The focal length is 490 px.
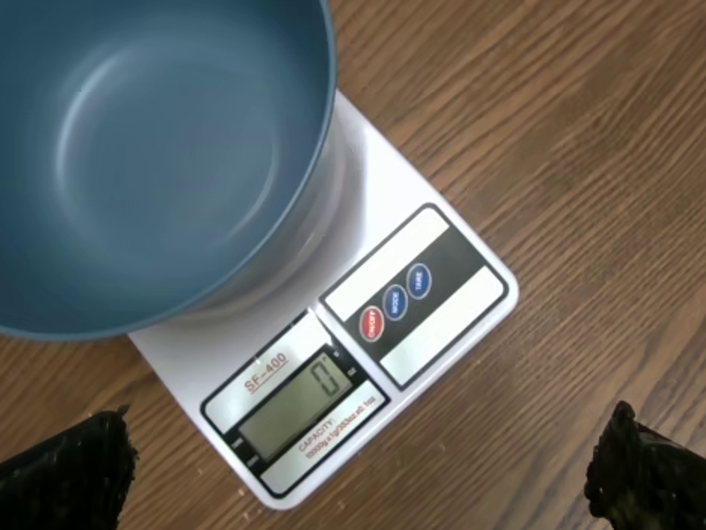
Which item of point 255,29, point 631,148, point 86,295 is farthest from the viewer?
point 631,148

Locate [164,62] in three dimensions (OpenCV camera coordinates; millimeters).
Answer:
(-85, -92, 225)

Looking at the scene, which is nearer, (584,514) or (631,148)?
(584,514)

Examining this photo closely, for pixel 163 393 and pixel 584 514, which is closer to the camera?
pixel 584 514

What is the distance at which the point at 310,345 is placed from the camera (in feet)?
0.726

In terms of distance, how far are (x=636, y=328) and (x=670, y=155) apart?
0.088 metres

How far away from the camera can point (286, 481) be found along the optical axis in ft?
0.713

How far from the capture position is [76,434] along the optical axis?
0.083 m

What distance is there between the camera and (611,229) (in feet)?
0.759

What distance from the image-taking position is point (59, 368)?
0.843 ft

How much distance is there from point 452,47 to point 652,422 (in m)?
0.210

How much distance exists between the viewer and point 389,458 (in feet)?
0.747

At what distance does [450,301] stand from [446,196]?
0.057 metres

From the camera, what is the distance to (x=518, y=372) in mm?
226

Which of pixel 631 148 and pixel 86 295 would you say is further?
pixel 631 148

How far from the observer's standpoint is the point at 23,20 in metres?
0.207

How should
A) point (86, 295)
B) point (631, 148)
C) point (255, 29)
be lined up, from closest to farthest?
point (86, 295), point (255, 29), point (631, 148)

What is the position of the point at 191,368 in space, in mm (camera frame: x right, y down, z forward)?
(-73, 47, 225)

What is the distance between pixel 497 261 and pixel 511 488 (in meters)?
0.104

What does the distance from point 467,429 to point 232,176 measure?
0.156m

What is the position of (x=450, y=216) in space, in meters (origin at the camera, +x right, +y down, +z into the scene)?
(0.045, -0.022, 0.223)

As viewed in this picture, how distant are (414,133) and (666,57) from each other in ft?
0.439

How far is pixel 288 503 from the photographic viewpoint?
21.7 centimetres
